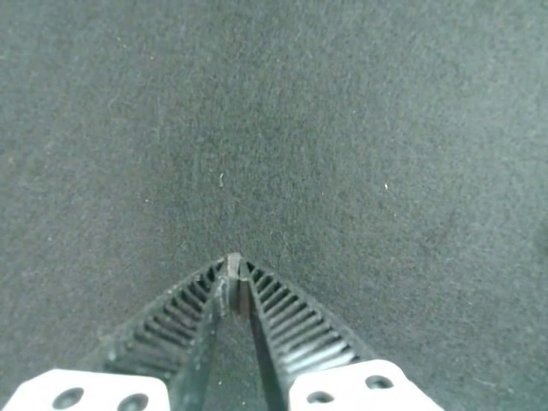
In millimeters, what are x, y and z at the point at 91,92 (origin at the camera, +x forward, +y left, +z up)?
(156, 74, 45)

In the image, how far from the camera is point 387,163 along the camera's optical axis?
14.2 centimetres

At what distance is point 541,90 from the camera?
141 millimetres

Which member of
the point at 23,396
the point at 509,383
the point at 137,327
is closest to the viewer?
the point at 23,396

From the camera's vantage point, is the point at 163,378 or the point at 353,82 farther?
the point at 353,82

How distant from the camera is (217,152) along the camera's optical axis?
0.487ft

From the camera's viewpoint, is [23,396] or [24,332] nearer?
[23,396]

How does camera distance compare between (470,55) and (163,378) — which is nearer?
(163,378)

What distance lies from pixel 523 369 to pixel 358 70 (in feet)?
0.394

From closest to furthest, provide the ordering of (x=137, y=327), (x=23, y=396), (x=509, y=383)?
1. (x=23, y=396)
2. (x=137, y=327)
3. (x=509, y=383)

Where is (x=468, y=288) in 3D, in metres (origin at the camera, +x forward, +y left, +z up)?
(0.135, -0.067, -0.029)

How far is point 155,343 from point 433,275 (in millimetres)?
97

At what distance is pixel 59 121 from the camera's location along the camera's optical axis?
0.511 feet

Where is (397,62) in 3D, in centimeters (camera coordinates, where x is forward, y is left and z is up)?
(14.6, -4.6, 5.3)

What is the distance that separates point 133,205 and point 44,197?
0.119 ft

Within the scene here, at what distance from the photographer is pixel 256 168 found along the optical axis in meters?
0.146

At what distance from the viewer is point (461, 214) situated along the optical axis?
0.138 metres

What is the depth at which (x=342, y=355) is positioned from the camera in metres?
0.083

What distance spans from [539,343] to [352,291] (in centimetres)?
6.5

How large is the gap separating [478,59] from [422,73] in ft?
0.068

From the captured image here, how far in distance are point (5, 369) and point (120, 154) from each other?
92 mm

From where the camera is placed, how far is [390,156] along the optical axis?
143mm

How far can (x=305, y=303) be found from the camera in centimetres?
9.7
